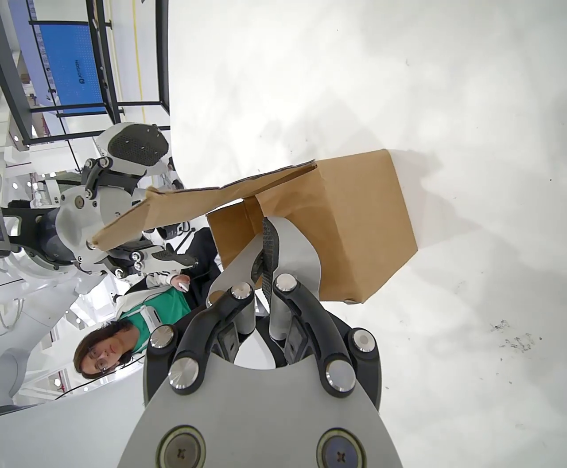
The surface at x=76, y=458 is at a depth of 285 millimetres.
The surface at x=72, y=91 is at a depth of 2270 millimetres.
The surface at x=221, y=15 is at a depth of 237 millimetres.
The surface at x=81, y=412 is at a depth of 335 millimetres.
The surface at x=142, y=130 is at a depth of 180 millimetres.
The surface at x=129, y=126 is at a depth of 170 millimetres.
